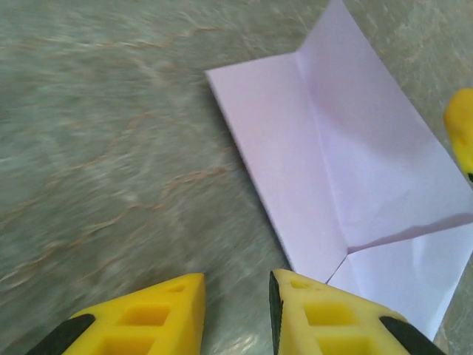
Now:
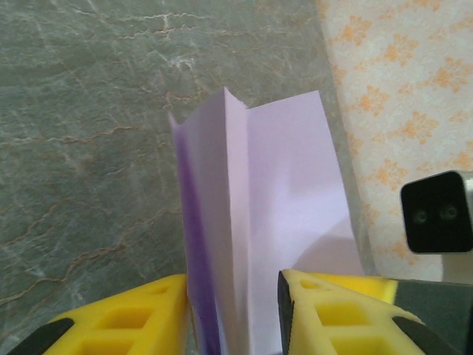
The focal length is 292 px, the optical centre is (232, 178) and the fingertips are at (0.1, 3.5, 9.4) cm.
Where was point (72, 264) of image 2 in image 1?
[166, 189]
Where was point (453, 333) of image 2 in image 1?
out of view
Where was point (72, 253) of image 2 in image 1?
[163, 176]
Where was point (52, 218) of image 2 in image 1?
[134, 135]
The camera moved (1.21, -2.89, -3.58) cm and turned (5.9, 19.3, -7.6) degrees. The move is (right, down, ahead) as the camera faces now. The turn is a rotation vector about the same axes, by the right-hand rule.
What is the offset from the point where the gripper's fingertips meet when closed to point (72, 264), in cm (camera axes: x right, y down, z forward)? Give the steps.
In image 1: (166, 189)
Lens distortion: small
Without the rotation = (166, 189) rotated by (-5.9, -19.3, 7.6) degrees = (45, 206)
Parallax in y = 206 - 264 = -58 px
Pixels from centre = 206 - 178 = 28 px
Depth = (focal length * move down - pixels from centre * move ahead) / parallax = (292 * (-2.89) - 28 * (-3.58)) / (-58) = (-843.88 - (-100.24)) / (-58) = -743.64 / (-58) = 12.8 cm
Right of the camera = (x - centre x) * depth / focal length = (72 - 232) * 12.8 / 292 = -7.0 cm
Down from the camera = (y - centre y) * depth / focal length = (264 - 178) * 12.8 / 292 = 3.8 cm
From the fingertips = (right, down, depth) - fingertips = (-7.0, 3.8, 12.8) - (0.1, 3.5, 9.4) = (-7.1, 0.3, 3.4) cm
Between the fingers? no
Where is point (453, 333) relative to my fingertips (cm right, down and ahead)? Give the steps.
In image 1: out of view, so can't triangulate
Depth ~ 10.3 cm
Right of the camera = (x - centre x) * depth / focal length = (453 - 232) * 10.3 / 292 = 7.8 cm
Down from the camera = (y - centre y) * depth / focal length = (333 - 178) * 10.3 / 292 = 5.5 cm
From the fingertips = (right, down, depth) - fingertips = (7.8, 5.5, 10.3) - (0.1, 3.5, 9.4) = (7.7, 2.0, 0.9) cm
Between the fingers? no
